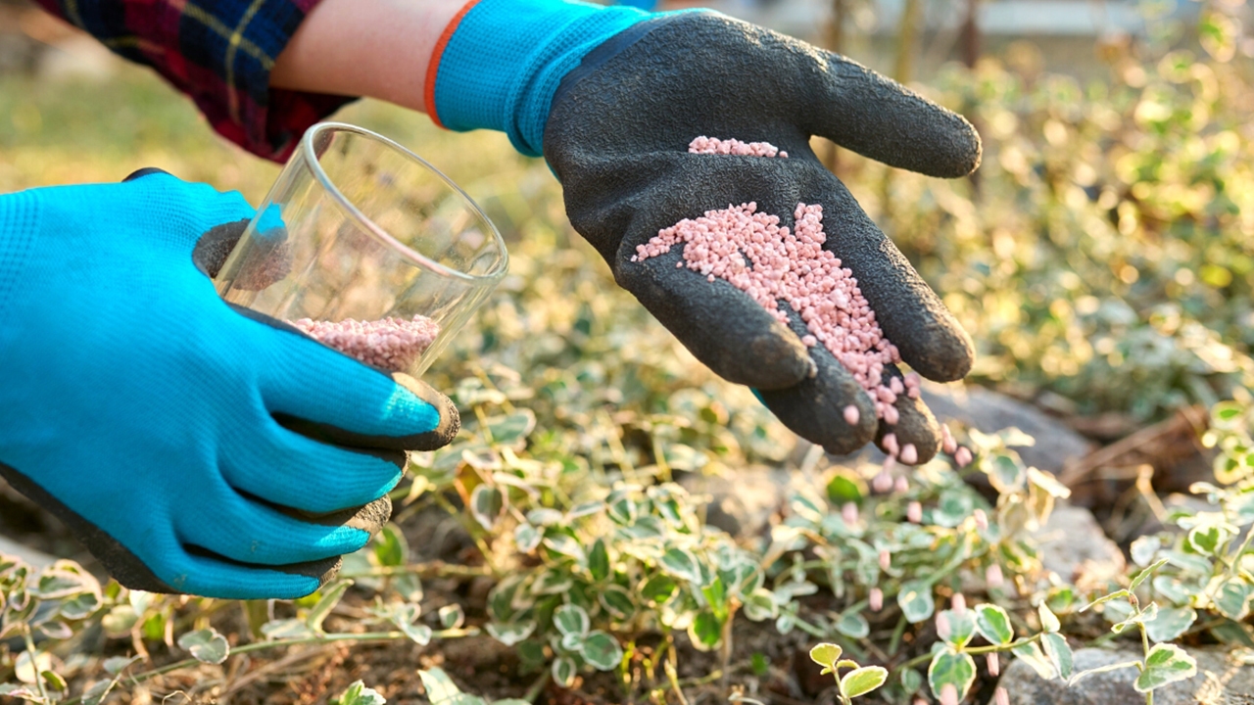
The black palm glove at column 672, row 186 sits 48 centimeters from the camera.
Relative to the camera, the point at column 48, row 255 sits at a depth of 43 centimeters.
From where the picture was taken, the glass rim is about 41 centimeters away.
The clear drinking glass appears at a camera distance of 42 centimeters.
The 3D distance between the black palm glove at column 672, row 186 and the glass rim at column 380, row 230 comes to 11 centimeters.
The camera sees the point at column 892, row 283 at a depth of 46 centimeters.
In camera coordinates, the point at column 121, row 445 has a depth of 42 centimeters.
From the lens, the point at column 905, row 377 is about 45 centimeters away.
